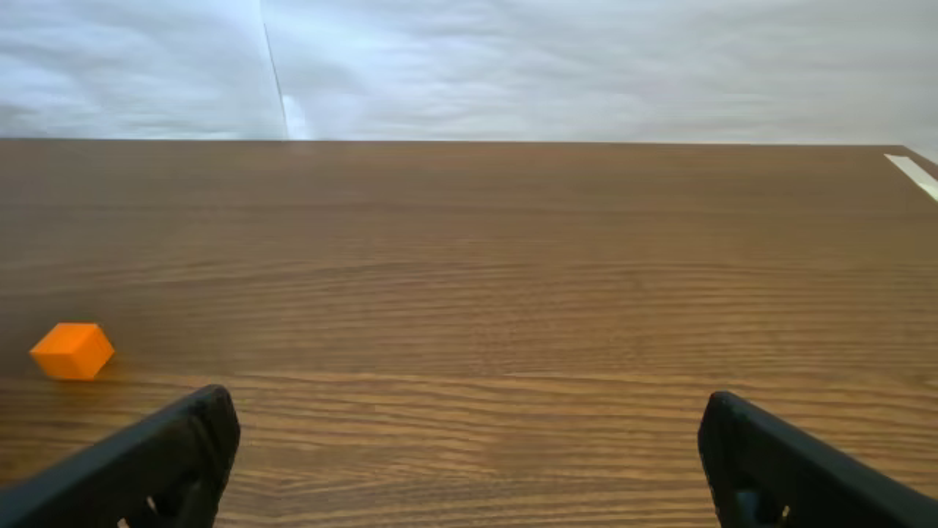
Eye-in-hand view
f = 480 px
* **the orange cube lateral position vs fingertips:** 248 mm left
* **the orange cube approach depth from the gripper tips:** 159 mm
